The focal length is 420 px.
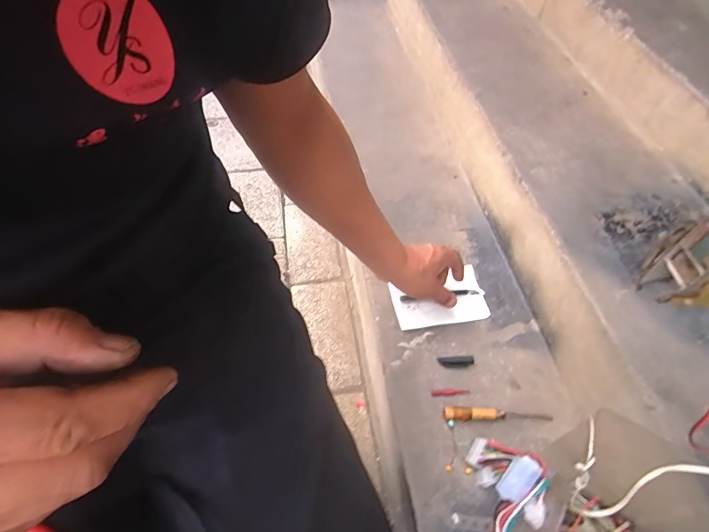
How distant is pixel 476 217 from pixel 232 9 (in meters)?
0.600

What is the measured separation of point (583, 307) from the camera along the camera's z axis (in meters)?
0.542

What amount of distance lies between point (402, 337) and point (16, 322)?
51.9 centimetres

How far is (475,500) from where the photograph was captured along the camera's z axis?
51.1 cm

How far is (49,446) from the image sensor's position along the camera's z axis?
6.19 inches

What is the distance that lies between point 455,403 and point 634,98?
62.0 centimetres

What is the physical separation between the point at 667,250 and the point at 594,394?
277mm

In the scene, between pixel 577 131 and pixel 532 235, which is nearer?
pixel 532 235

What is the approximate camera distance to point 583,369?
1.776 feet

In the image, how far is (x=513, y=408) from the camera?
0.572 meters

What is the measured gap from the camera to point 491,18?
0.973 metres

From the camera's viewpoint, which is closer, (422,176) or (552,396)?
(552,396)

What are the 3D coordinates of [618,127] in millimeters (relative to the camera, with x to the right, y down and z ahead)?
(490, -257, 772)

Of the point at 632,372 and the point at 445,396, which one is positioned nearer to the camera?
the point at 632,372

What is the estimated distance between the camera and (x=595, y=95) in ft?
2.696

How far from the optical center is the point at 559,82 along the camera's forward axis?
0.859 metres

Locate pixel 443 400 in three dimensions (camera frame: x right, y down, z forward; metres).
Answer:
(0.126, 0.188, 0.583)

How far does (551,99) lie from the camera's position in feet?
2.657

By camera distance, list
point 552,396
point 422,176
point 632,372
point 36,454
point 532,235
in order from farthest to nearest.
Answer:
1. point 422,176
2. point 532,235
3. point 552,396
4. point 632,372
5. point 36,454

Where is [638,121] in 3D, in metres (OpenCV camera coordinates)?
(0.500, -0.254, 0.730)

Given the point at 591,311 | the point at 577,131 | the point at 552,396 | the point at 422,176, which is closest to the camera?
the point at 591,311

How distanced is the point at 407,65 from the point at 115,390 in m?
1.120

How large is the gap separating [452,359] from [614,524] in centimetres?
26.3
